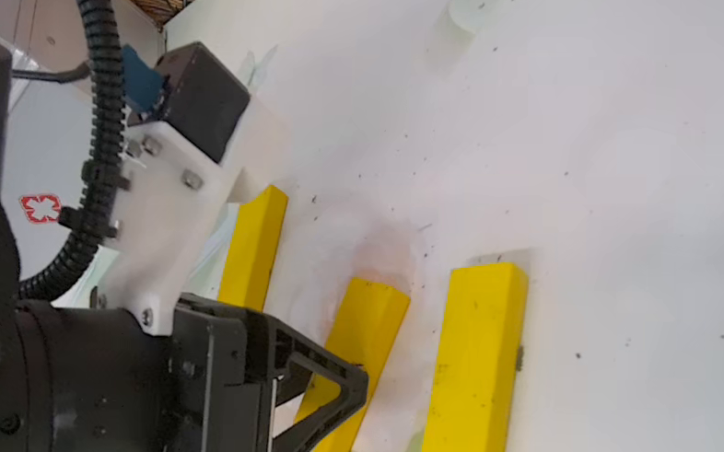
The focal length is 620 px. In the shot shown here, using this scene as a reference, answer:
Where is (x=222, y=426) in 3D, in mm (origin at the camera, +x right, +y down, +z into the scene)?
(-47, 63, 197)

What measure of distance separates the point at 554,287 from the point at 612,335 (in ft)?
0.102

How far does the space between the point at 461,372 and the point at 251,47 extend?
34.4cm

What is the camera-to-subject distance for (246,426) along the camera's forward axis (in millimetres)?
204

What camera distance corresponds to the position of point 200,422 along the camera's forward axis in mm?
196

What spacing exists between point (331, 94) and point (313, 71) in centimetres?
3.3

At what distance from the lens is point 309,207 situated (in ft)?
1.250

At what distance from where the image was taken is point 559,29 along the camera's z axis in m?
0.310

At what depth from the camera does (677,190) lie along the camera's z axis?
0.778 ft

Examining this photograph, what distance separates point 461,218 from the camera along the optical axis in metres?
0.300

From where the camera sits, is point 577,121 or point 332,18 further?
point 332,18

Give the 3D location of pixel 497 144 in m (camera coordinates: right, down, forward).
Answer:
(0.062, -0.032, 0.305)

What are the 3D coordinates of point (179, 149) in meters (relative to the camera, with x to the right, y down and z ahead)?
(-0.064, -0.023, 0.221)

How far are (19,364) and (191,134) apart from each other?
9.2 cm

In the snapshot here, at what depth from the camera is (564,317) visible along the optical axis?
242 millimetres

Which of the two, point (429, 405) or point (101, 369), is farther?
point (429, 405)

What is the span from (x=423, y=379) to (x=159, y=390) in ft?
0.387

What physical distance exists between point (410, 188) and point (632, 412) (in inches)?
6.27

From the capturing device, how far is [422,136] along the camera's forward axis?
0.342m

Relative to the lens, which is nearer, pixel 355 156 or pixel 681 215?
pixel 681 215

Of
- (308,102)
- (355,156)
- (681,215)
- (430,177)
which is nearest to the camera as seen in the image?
(681,215)

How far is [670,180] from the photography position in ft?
0.788

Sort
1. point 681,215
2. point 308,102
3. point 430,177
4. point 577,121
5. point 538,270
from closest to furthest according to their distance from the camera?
1. point 681,215
2. point 538,270
3. point 577,121
4. point 430,177
5. point 308,102
